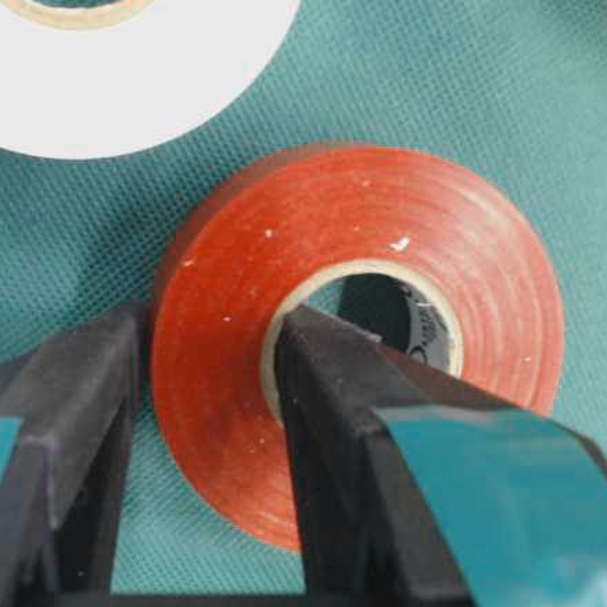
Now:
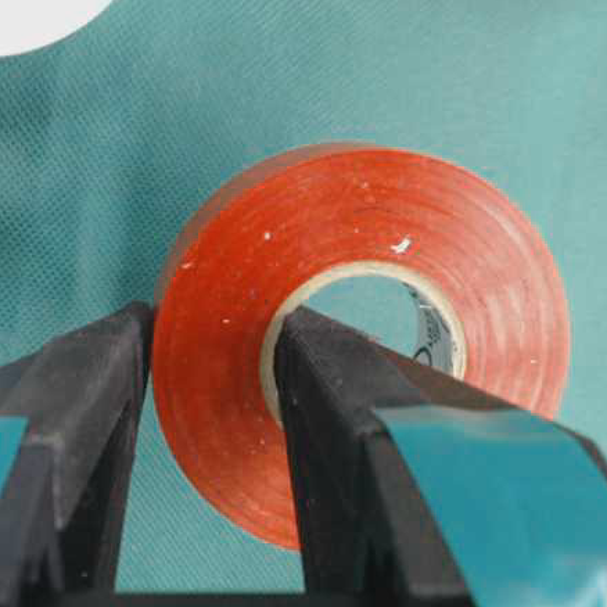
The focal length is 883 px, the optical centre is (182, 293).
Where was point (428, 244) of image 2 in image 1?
moved
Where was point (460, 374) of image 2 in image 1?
moved
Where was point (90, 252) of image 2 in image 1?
hidden
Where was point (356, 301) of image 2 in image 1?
hidden
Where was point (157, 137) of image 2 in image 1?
hidden
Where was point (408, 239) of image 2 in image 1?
moved
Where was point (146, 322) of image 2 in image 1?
on the gripper
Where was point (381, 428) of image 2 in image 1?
on the gripper
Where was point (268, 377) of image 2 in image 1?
moved
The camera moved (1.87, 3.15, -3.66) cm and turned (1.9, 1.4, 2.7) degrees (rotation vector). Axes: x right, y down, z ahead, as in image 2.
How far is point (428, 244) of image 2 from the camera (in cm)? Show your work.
Match in image 1: it moved, so can't triangulate
Estimated depth ≈ 14.0 cm
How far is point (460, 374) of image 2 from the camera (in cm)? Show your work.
Match in image 1: it moved, so can't triangulate
Estimated depth ≈ 14.2 cm
